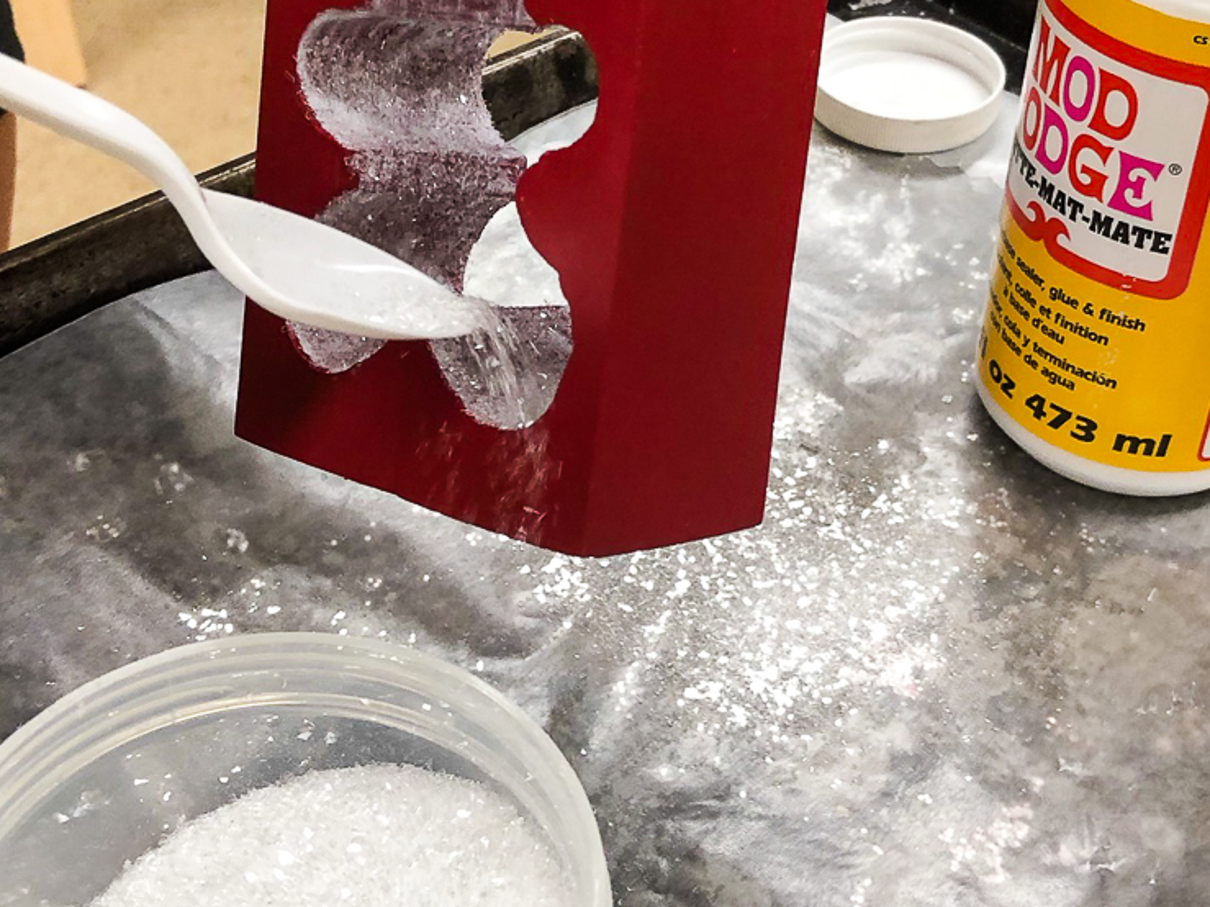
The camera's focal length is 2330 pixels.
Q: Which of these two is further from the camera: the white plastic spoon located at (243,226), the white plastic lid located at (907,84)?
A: the white plastic lid
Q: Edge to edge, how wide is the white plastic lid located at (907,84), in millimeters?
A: about 50 mm
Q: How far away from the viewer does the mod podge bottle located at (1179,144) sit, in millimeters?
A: about 441 mm
